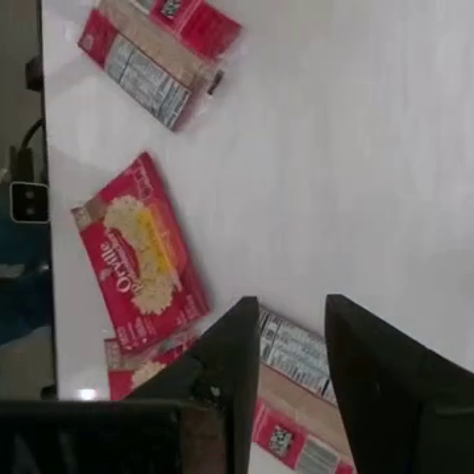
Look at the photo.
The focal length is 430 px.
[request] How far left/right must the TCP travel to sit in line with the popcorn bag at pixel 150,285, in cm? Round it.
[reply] left 10
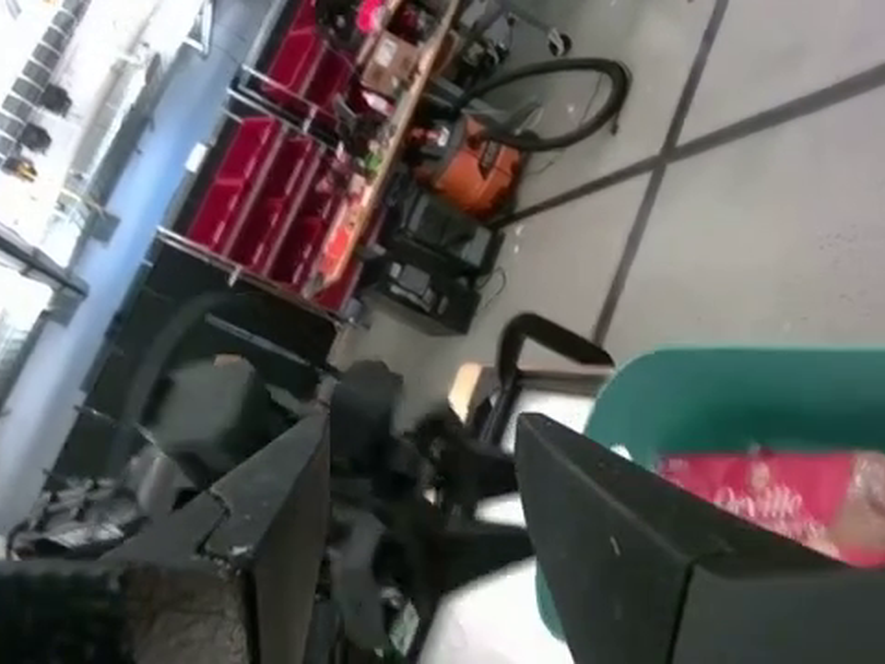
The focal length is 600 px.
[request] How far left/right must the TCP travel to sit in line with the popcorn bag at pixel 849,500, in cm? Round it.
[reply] right 21
